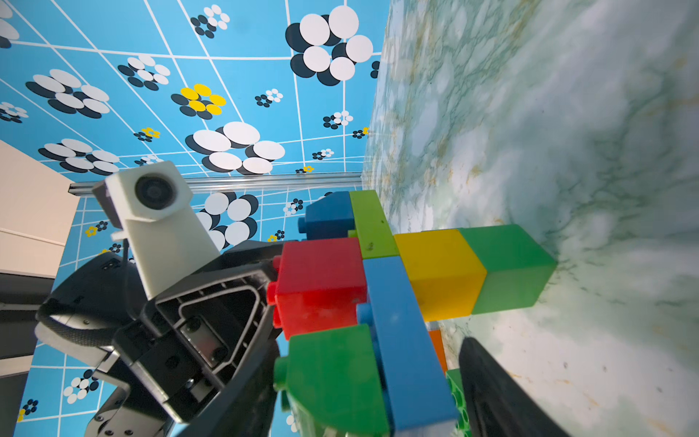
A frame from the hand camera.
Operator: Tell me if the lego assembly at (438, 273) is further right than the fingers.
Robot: Yes.
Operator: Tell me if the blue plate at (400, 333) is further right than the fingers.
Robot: Yes.
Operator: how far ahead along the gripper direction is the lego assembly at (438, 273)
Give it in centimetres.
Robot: 3
